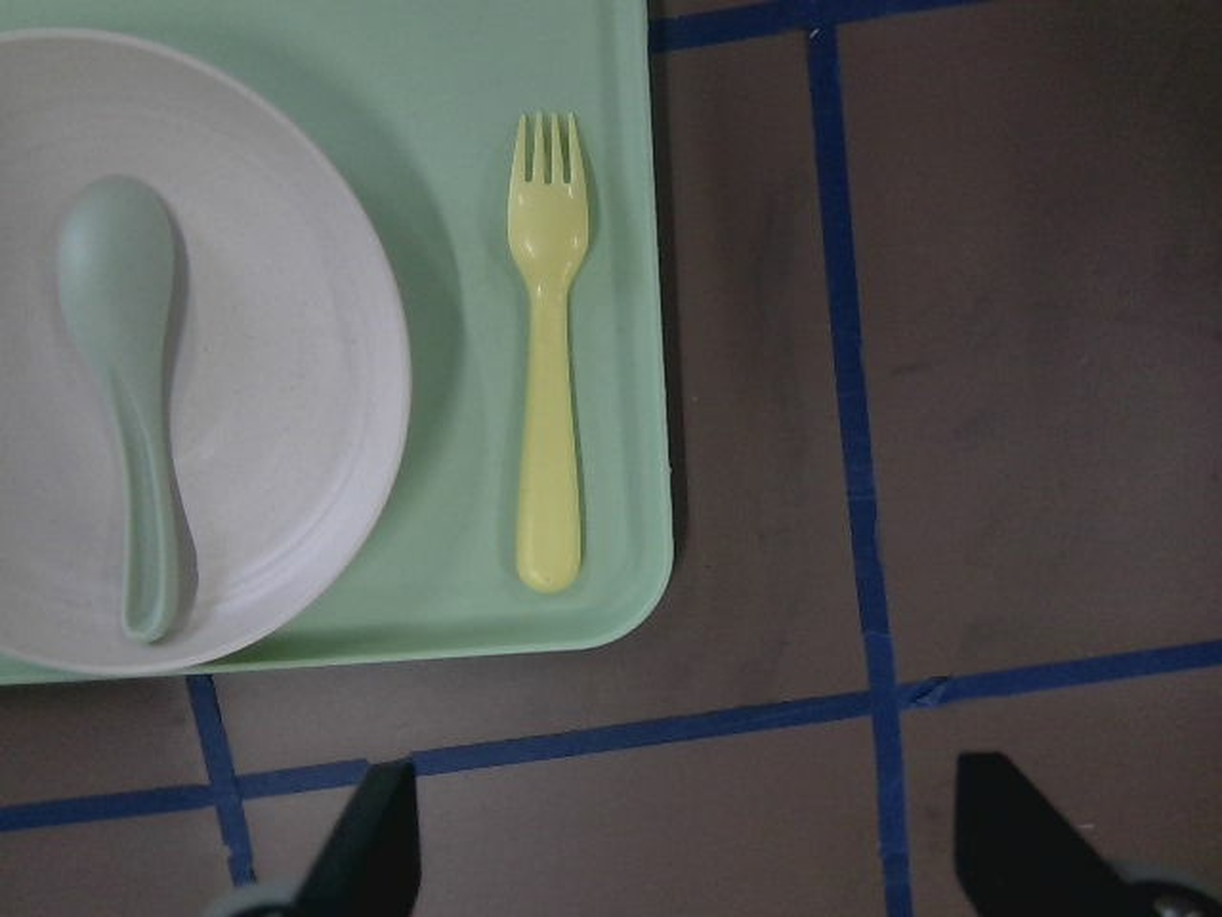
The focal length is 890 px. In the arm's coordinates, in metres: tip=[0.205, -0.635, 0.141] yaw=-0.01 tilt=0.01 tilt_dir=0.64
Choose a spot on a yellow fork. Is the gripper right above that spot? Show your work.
Yellow fork: pixel (548, 214)
Spot straight below the gripper: (650, 588)
Error right in the picture ≈ -0.030 m
Error up in the picture ≈ 0.125 m
Picture right, in the arm's axes = (cos(yaw), sin(yaw)) = (cos(-0.01), sin(-0.01)) = (1.000, -0.010)
Picture up, in the arm's axes = (-sin(yaw), cos(yaw)) = (0.010, 1.000)
Move = error right * picture right + error up * picture up = -0.030 * (1.000, -0.010) + 0.125 * (0.010, 1.000) = (-0.029, 0.125) m
Goal = tip + move = (0.205, -0.635) + (-0.029, 0.125) = (0.176, -0.510) m
Distance to move = sqrt((-0.029)^2 + 0.125^2) = 0.128 m
Lined up (within 0.02 m)? 0.128 >= 0.02, so no
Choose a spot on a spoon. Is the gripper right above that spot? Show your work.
Spoon: pixel (117, 234)
Spot straight below the gripper: (650, 588)
Error right in the picture ≈ -0.169 m
Error up in the picture ≈ 0.122 m
Picture right, in the arm's axes = (cos(yaw), sin(yaw)) = (cos(-0.01), sin(-0.01)) = (1.000, -0.010)
Picture up, in the arm's axes = (-sin(yaw), cos(yaw)) = (0.010, 1.000)
Move = error right * picture right + error up * picture up = -0.169 * (1.000, -0.010) + 0.122 * (0.010, 1.000) = (-0.168, 0.124) m
Goal = tip + move = (0.205, -0.635) + (-0.168, 0.124) = (0.037, -0.511) m
Distance to move = sqrt((-0.168)^2 + 0.124^2) = 0.209 m
Lined up (within 0.02 m)? 0.209 >= 0.02, so no
